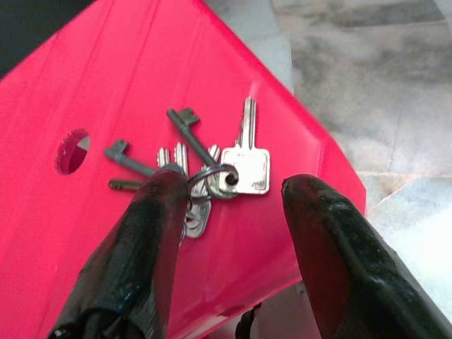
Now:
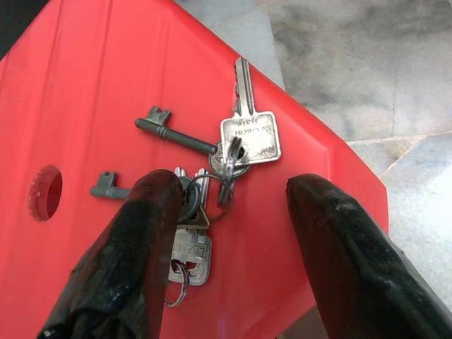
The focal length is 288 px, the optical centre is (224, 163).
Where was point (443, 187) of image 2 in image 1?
[430, 227]
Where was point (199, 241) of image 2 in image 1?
moved
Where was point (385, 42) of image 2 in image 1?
[395, 84]
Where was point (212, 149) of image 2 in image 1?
moved
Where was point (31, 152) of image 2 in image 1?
[65, 116]
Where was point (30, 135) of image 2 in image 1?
[66, 102]
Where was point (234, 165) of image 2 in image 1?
moved
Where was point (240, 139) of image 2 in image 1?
moved
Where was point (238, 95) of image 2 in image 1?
moved
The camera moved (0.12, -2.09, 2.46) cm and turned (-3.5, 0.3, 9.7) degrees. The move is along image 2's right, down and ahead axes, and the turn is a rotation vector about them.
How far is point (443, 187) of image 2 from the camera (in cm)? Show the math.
In image 1: (430, 227)
Lens distortion: small
With the camera's turn undone = (430, 227) rotated by (3.5, -0.3, -9.7) degrees = (432, 174)
Disparity in y = 174 - 187 = -13 px
Pixels from centre = 174 - 163 = 11 px
Depth = (focal length · move down - pixels from centre · move ahead) / disparity = (288 · (-2.09) - 11 · 2.46) / (-13) = (-601.92 - 27.06) / (-13) = -628.98 / (-13) = 48.4 cm
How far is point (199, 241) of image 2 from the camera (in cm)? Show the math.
In image 1: it moved, so can't triangulate
Estimated depth ≈ 11.1 cm
